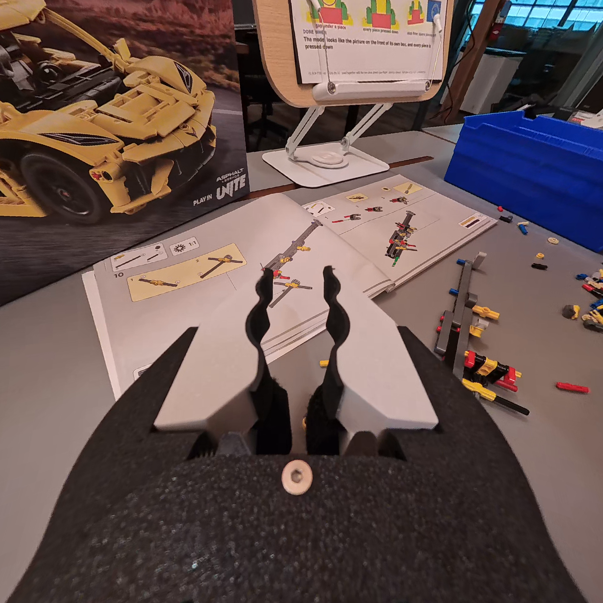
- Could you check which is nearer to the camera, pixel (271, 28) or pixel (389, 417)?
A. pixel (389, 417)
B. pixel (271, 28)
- A
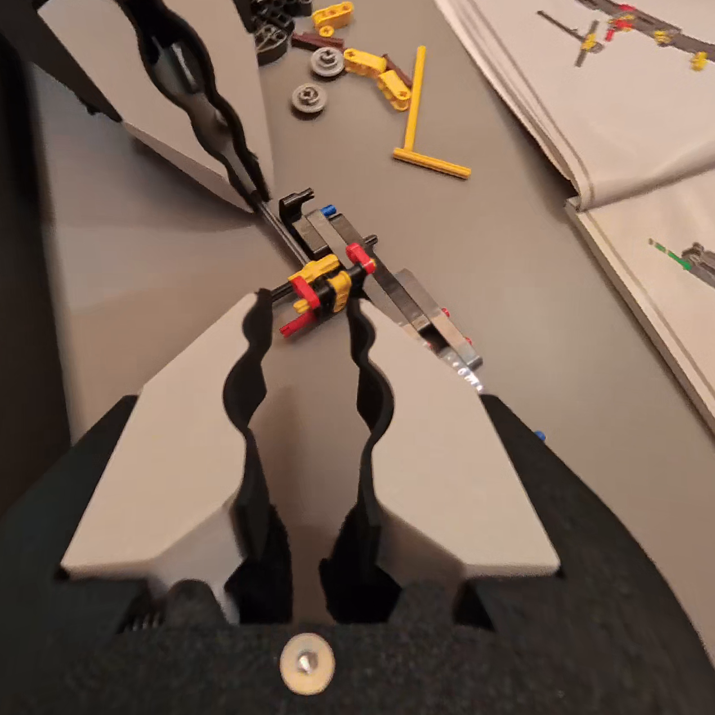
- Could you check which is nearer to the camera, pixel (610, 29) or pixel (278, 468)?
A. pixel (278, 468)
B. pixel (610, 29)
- A
